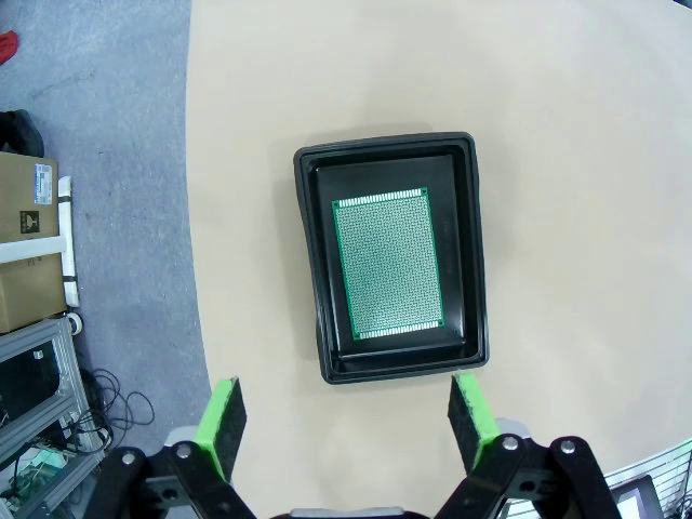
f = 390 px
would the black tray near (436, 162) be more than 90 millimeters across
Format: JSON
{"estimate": true}

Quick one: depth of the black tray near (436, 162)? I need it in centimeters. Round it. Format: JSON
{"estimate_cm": 31}

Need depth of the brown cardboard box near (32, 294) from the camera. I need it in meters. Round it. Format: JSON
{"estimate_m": 1.01}

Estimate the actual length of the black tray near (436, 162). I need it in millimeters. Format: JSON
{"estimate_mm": 191}

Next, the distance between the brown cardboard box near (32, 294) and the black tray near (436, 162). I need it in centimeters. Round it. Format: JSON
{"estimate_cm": 135}

